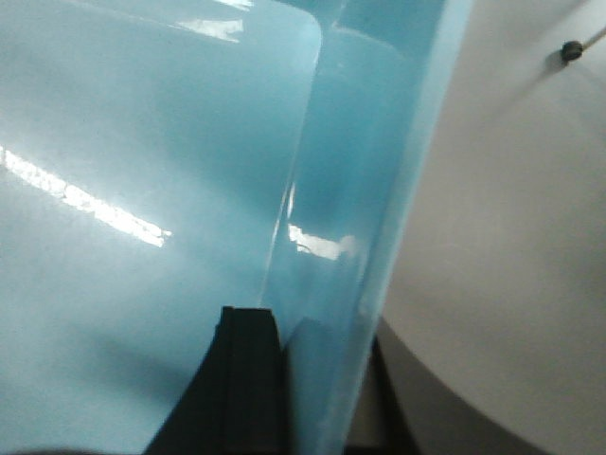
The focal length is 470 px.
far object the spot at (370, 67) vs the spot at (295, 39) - the spot at (295, 39)
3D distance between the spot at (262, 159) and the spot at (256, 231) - 2.9 cm
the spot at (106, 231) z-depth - 17.4 cm
